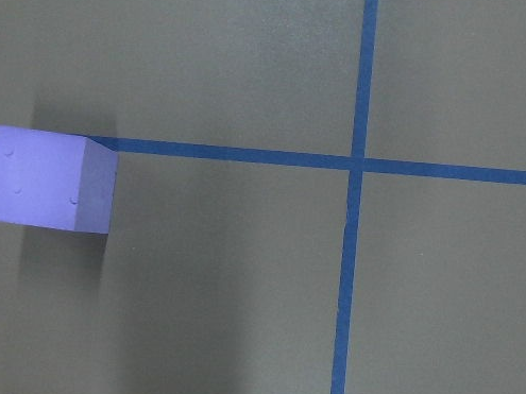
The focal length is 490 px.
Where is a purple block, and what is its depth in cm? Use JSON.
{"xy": [48, 180], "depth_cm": 31.1}
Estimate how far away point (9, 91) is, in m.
0.37
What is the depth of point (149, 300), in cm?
36.9
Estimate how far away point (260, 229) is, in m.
0.37
